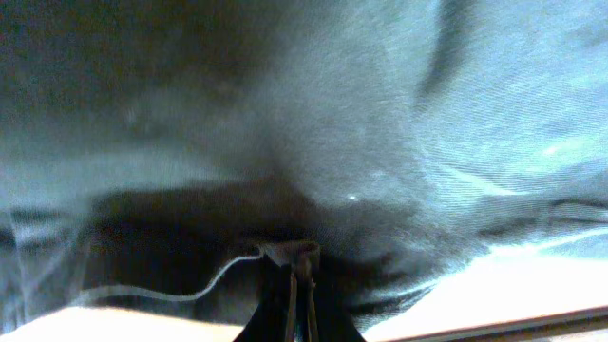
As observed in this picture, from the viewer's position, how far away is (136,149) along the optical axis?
102mm

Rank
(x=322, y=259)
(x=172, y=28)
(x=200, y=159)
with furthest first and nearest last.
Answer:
(x=322, y=259), (x=200, y=159), (x=172, y=28)

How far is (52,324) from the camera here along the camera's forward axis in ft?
0.411

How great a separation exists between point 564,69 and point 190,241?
0.494 ft

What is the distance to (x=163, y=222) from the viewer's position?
0.116m

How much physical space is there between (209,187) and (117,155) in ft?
0.103

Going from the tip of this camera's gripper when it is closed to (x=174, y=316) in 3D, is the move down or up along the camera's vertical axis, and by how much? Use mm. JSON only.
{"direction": "down", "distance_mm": 29}

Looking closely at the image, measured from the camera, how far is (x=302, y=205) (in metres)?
0.118

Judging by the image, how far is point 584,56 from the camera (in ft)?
0.340

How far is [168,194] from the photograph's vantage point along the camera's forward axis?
110mm

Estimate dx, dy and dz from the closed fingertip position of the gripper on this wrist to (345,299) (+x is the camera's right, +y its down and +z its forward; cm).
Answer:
(1.9, 2.3, 4.2)

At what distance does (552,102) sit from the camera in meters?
0.113

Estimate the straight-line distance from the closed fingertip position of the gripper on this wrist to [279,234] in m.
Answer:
0.031

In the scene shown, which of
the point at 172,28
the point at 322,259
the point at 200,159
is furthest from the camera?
the point at 322,259

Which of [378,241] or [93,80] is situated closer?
[93,80]

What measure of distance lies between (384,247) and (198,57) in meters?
0.104

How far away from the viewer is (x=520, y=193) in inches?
5.47

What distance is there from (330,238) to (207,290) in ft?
0.177

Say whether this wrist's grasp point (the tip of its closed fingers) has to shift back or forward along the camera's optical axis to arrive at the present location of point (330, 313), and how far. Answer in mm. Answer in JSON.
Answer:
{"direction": "back", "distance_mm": 31}

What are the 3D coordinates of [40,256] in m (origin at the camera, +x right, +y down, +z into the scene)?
(-0.099, 0.032, 0.114)

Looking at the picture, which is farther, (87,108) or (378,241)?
(378,241)

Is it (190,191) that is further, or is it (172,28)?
(190,191)

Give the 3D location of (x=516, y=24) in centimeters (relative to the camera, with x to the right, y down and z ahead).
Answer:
(6.3, -4.4, 9.2)

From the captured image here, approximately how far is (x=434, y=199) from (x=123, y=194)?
4.74 inches

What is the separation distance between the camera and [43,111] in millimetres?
89

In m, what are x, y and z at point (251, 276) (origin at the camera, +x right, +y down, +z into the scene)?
(-0.022, 0.043, 0.126)

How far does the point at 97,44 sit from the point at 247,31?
41 millimetres
